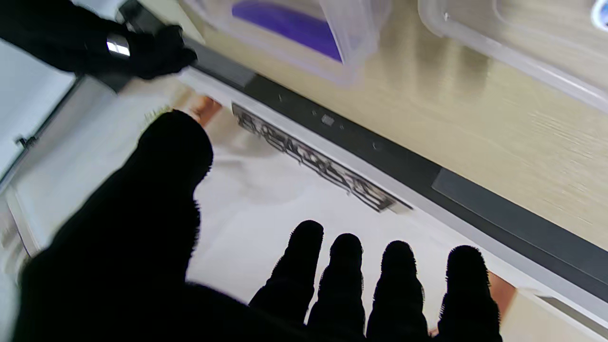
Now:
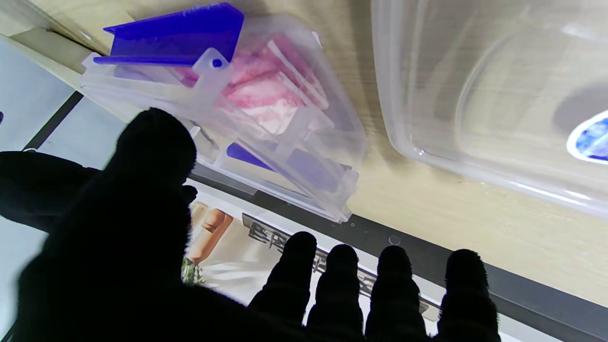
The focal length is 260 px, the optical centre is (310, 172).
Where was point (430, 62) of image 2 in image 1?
out of view
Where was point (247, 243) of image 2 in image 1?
[235, 131]
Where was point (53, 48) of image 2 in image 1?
out of view
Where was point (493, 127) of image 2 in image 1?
out of view
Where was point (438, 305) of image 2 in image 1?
[402, 203]
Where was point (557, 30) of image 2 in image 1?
out of view
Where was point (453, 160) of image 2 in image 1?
[474, 34]
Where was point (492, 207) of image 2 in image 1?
[487, 102]
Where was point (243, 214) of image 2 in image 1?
[233, 104]
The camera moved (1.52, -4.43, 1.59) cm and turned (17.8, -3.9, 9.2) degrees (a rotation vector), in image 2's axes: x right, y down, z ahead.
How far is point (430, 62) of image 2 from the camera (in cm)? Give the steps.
Match in image 1: out of view, so can't triangulate
Estimated depth ≈ 11.1 cm
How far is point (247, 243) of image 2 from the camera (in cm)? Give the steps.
Match in image 1: (235, 131)
Lens distortion: small
Without the rotation = (235, 131) rotated by (-17.8, 3.9, -9.2) degrees = (254, 223)
Disparity in y = 223 − 243 = -20 px
Pixels from centre = 223 − 172 = 51 px
Depth = (focal length × move down − pixels from centre × move ahead) ÷ disparity = (260 × (-4.43) − 51 × 1.59) ÷ (-20) = (-1151.8 − 81.09) ÷ (-20) = -1232.89 ÷ (-20) = 61.6 cm
